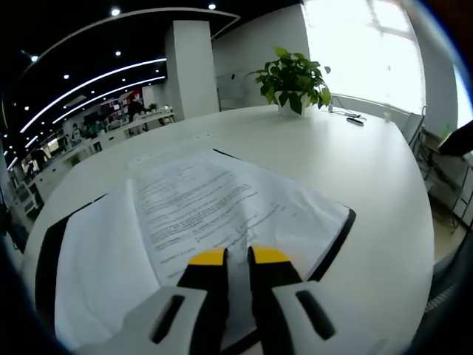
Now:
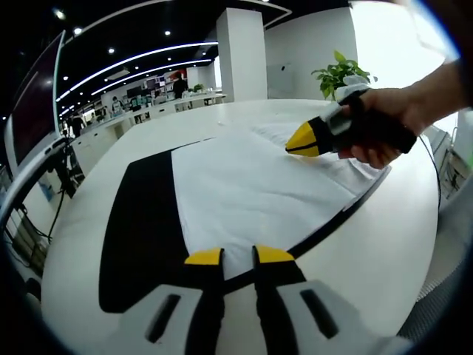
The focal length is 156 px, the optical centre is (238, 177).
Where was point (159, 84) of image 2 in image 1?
[113, 108]
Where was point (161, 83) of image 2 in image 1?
[115, 107]
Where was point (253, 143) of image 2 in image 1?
[119, 210]
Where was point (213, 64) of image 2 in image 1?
[167, 81]
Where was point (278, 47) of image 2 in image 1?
[228, 56]
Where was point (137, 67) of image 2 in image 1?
[93, 91]
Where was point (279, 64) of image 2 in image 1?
[229, 73]
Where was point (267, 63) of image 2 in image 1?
[217, 74]
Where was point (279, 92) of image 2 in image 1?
[232, 103]
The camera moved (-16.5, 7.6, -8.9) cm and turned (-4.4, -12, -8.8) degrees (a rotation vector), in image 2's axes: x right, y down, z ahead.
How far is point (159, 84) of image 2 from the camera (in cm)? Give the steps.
In image 1: (113, 108)
Lens distortion: too large to triangulate
Estimated depth ≈ 383.2 cm
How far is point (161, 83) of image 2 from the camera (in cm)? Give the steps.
In image 1: (115, 107)
Lens distortion: too large to triangulate
Estimated depth ≈ 386.9 cm
